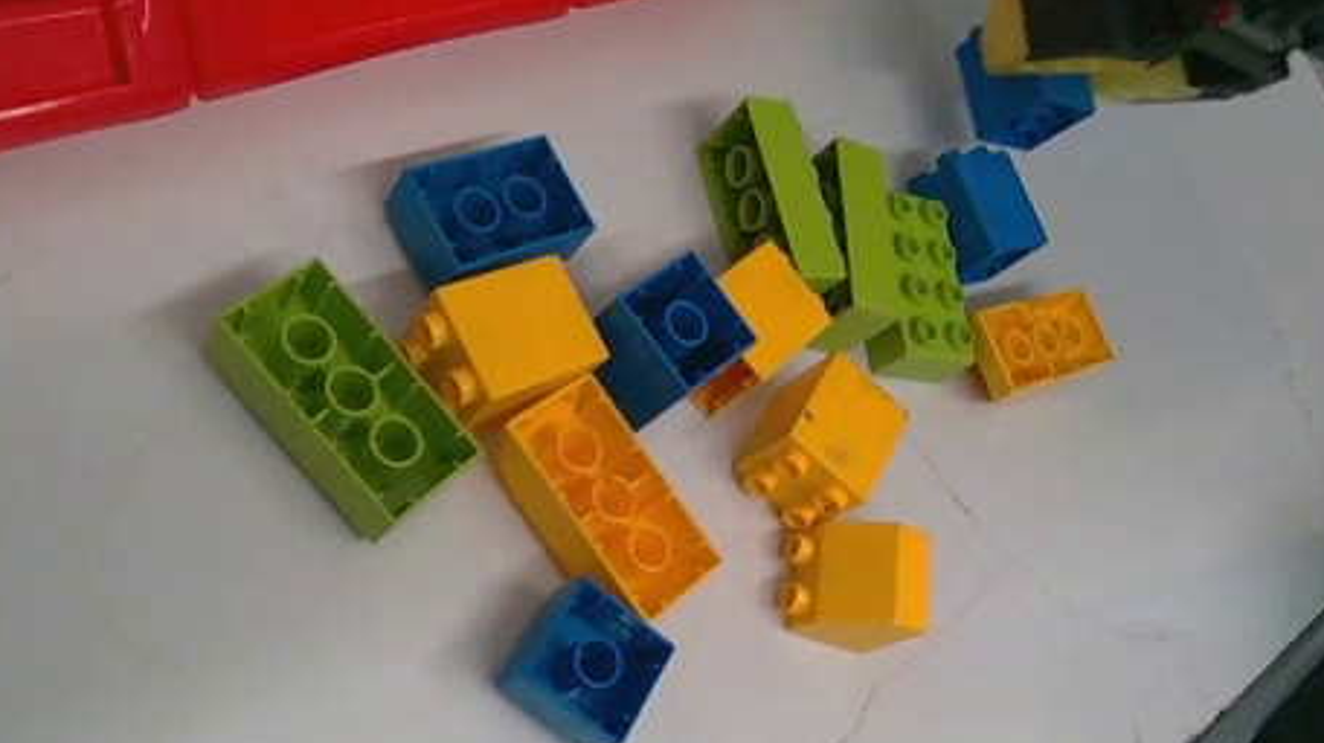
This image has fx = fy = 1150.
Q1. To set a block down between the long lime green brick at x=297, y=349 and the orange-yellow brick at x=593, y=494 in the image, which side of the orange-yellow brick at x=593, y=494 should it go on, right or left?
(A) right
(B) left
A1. B

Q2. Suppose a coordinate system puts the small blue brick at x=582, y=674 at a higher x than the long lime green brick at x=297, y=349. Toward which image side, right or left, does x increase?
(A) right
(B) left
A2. A

